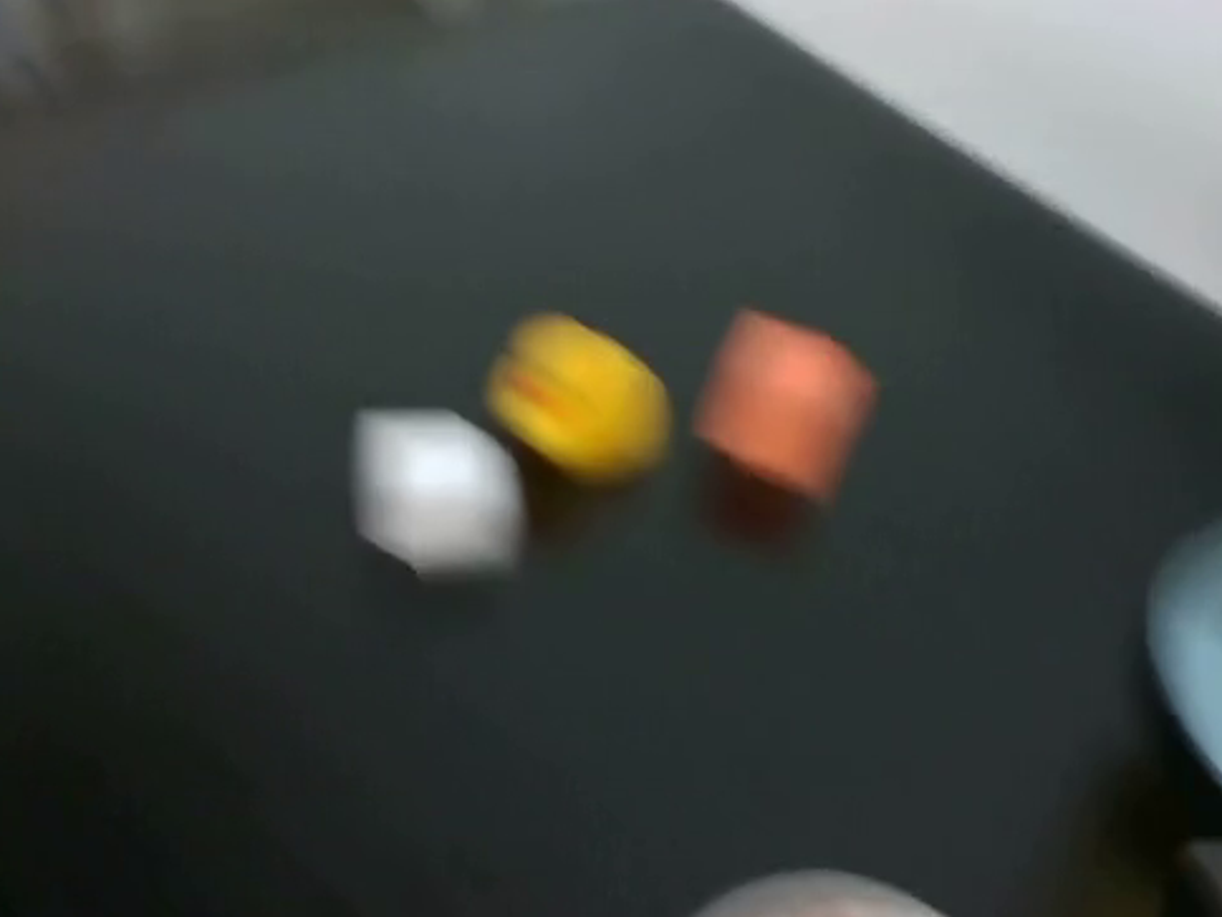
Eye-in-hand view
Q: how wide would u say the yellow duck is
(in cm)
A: 4.3 centimeters
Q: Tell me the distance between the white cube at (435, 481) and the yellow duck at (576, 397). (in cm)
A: 6.2 centimeters
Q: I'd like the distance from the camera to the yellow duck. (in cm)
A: 47.5 centimeters
